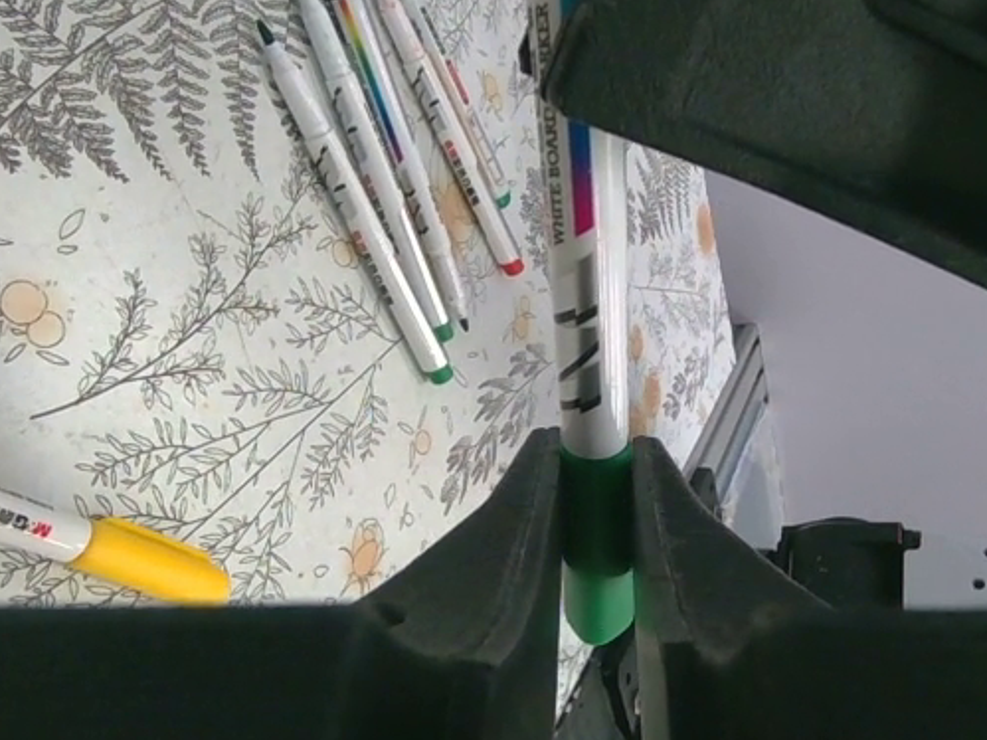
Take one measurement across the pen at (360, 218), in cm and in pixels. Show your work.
Real span: about 13.1 cm
Endpoints: (268, 29), (440, 383)
Span in the image = sqrt((440 - 268)^2 + (383 - 29)^2) = 394 px
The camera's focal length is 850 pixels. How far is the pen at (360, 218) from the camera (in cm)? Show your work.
Depth = focal length * real span / span in the image = 850 * 13.1 / 394 = 28.3 cm
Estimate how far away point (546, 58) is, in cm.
9.4
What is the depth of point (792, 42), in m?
0.090
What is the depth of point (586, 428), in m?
0.122
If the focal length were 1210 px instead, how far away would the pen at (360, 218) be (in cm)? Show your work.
Depth = focal length * real span / span in the image = 1210 * 13.1 / 394 = 40.2 cm
